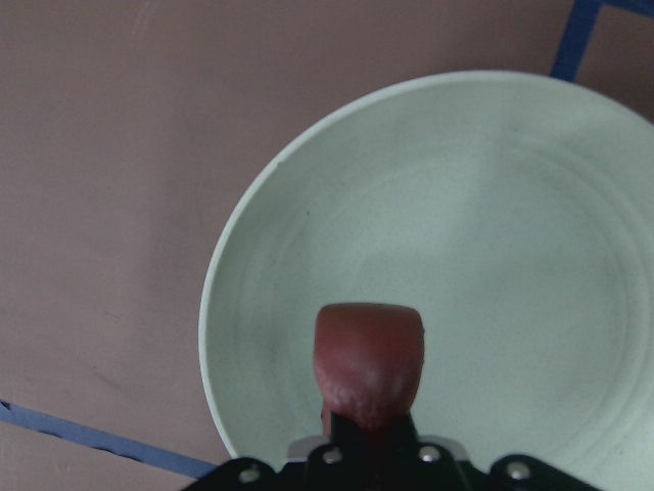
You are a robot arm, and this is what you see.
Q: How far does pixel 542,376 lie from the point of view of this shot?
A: approximately 197 mm
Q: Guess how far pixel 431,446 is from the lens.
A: approximately 116 mm
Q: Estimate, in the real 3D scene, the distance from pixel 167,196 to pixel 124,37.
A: approximately 63 mm
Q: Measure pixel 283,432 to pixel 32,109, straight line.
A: approximately 168 mm
